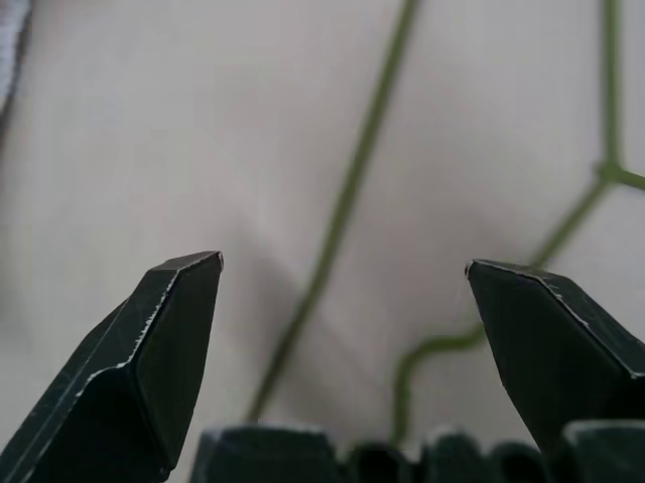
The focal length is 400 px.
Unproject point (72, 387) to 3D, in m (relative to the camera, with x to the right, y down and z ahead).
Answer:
(-0.034, 0.020, 0.054)

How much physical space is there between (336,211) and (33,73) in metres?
0.114

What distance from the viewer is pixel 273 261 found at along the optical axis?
0.434 ft

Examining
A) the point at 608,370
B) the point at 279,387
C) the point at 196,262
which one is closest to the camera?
the point at 608,370

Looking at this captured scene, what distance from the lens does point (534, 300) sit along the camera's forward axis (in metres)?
0.073

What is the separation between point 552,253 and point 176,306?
0.385 feet

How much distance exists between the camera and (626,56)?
0.441 feet

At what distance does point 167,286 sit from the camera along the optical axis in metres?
0.070

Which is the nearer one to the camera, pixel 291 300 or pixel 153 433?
pixel 153 433

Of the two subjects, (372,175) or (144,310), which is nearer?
(144,310)

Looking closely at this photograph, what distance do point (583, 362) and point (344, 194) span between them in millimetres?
87

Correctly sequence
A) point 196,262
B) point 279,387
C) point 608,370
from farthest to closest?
point 279,387, point 196,262, point 608,370

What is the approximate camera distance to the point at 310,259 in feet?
0.436

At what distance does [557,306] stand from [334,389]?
82 mm

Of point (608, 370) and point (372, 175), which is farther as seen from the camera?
point (372, 175)

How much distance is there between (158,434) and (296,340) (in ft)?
0.235

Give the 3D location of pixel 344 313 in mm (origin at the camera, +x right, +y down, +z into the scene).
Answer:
(9, 24, 132)

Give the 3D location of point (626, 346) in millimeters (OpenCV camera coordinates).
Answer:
(46, 16, 59)

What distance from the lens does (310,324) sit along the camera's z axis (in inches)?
5.19

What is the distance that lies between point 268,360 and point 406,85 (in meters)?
0.104

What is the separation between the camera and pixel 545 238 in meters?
0.129

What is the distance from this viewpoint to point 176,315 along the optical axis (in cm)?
6.9

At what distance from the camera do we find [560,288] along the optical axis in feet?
0.230
